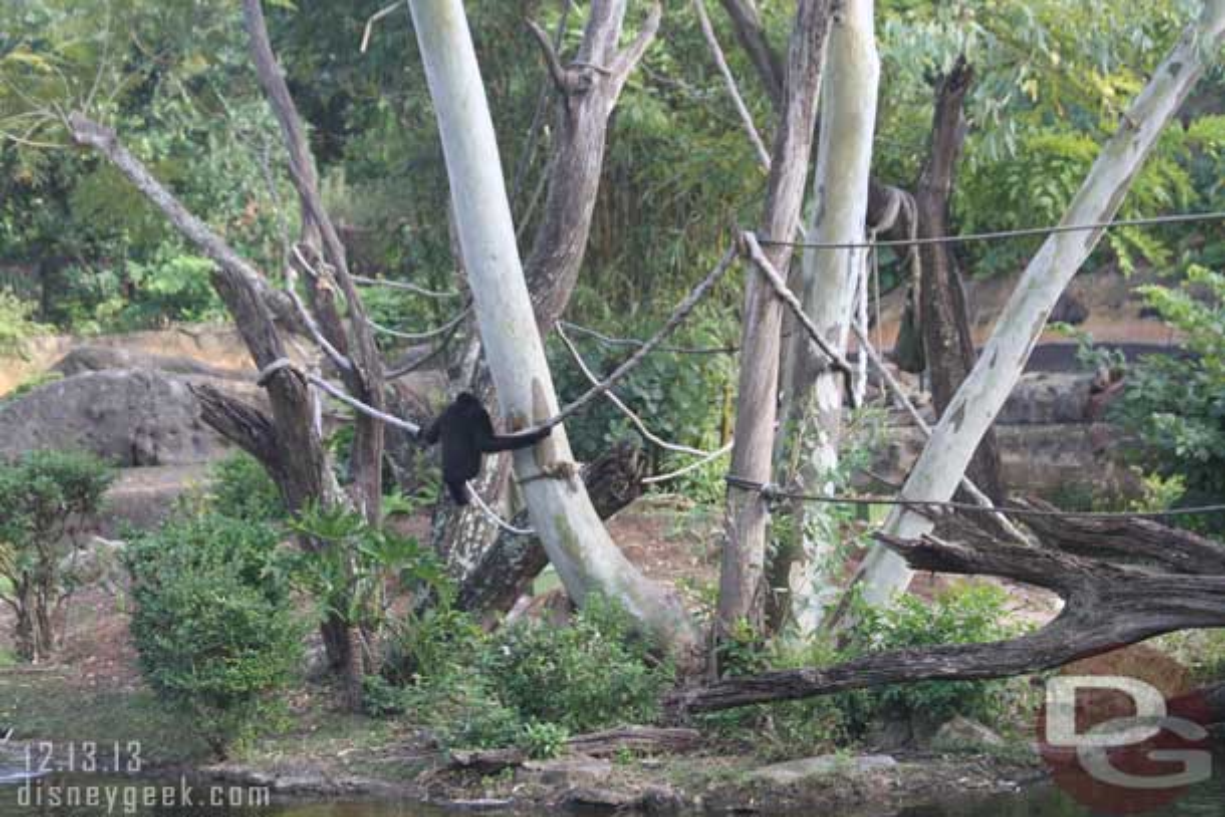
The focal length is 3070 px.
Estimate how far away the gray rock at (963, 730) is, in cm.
1503.1
